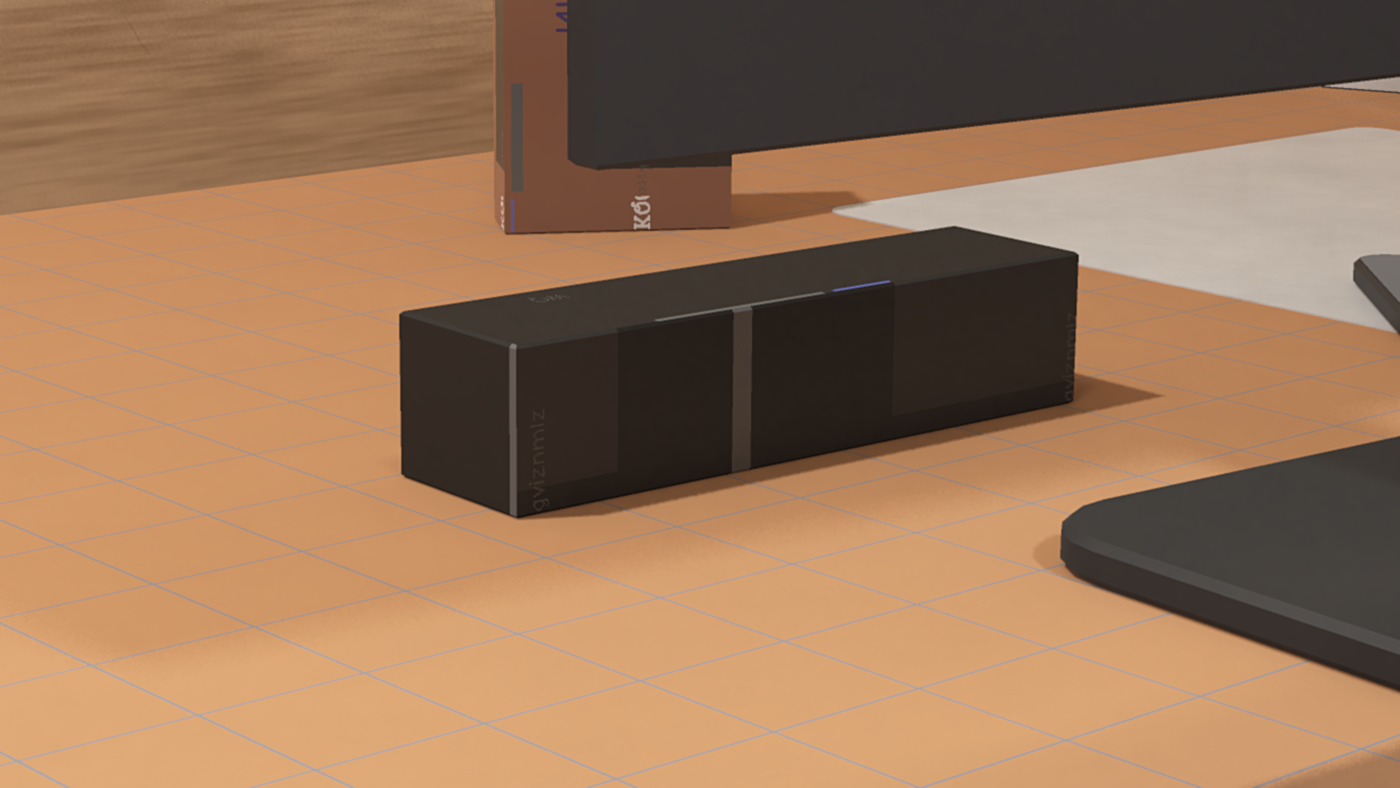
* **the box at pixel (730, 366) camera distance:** 76.1 cm.
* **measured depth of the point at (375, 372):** 86.8 cm.
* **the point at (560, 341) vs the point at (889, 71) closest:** The point at (889, 71).
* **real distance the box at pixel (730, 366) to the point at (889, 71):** 23.1 cm.
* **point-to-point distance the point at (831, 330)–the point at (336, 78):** 61.8 cm.
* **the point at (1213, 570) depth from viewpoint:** 66.1 cm.
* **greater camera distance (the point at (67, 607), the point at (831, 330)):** The point at (831, 330).
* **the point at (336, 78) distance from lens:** 135.7 cm.
